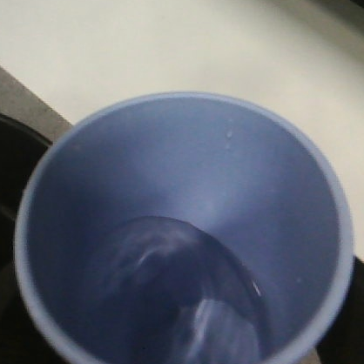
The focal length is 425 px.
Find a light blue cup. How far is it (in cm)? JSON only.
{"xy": [192, 161], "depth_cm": 13.4}
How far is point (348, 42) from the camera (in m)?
0.352
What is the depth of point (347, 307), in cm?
9.1
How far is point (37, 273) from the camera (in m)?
0.094
